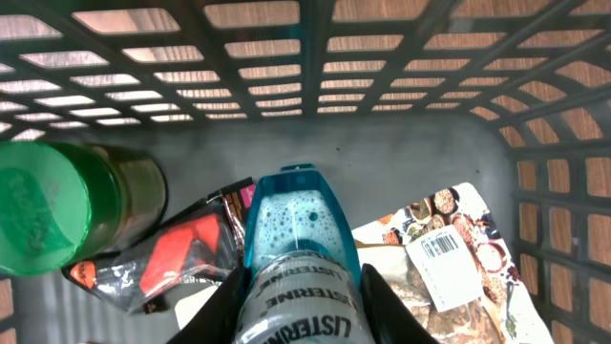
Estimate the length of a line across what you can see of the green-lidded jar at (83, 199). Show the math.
True span ≈ 5.9 cm
Endpoints: (83, 145), (83, 258)
Span in the image = 258 - 145 = 113 px
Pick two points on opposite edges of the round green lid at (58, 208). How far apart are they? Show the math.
True span ≈ 5.7 cm
Endpoints: (58, 150), (58, 267)
Span in the image = 267 - 150 = 117 px
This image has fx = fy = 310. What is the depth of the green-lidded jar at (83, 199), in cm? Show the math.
Distance from the camera = focal length · true span / span in the image = 310 · 5.9 / 113 = 16.2 cm
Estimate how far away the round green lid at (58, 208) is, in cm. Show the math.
Distance from the camera = focal length · true span / span in the image = 310 · 5.7 / 117 = 15.1 cm
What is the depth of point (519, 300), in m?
0.199
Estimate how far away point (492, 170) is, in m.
0.224
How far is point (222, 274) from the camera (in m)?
0.215
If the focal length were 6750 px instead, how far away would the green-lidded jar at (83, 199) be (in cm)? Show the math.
Distance from the camera = focal length · true span / span in the image = 6750 · 5.9 / 113 = 352.4 cm
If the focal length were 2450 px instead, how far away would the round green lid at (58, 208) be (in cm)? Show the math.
Distance from the camera = focal length · true span / span in the image = 2450 · 5.7 / 117 = 119.4 cm
